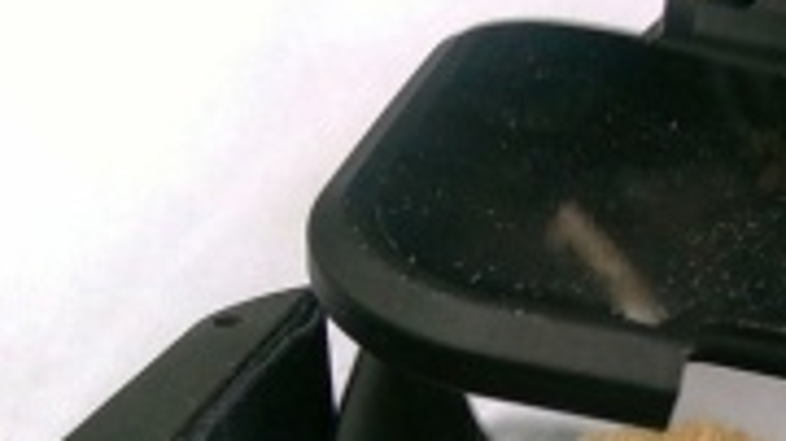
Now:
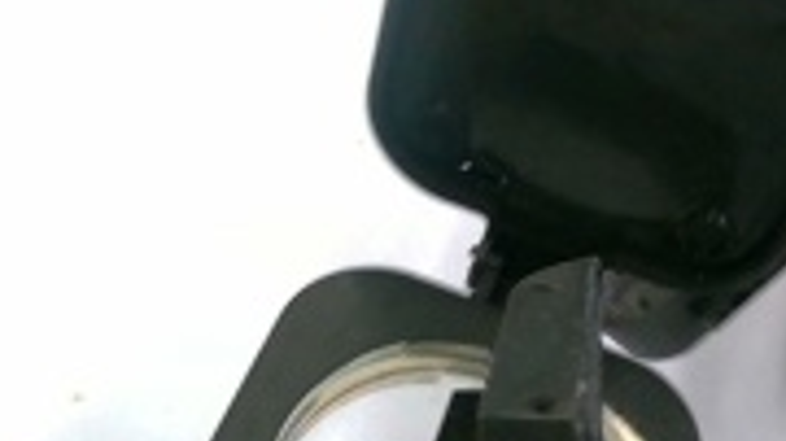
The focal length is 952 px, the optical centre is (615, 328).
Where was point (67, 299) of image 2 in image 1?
[235, 247]
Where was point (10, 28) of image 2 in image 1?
out of view
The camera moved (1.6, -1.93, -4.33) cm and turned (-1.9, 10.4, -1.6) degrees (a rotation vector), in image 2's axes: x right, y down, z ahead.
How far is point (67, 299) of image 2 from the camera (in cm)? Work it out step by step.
Same point in image 1: (235, 247)
Lens distortion: small
With the camera's turn undone = (235, 247) rotated by (1.9, -10.4, 1.6) degrees = (18, 191)
Parallax in y = 191 − 299 = -108 px
Pixels from centre = 191 − 328 = -137 px
Depth = (focal length × move down − pixels from centre × move ahead) ÷ parallax = (952 × (-1.93) − (-137) × (-4.33)) ÷ (-108) = (-1837.36 − 593.21) ÷ (-108) = -2430.57 ÷ (-108) = 22.5 cm
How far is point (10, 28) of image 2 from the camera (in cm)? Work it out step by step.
Same point in image 1: out of view, so can't triangulate
Estimated depth ≈ 26.4 cm
